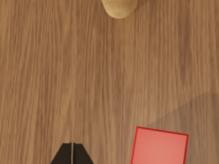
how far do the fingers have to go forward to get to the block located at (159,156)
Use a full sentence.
Measured along the approach axis, the fingertips are short of the block located at (159,156) by 2.0in.
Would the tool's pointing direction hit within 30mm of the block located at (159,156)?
no
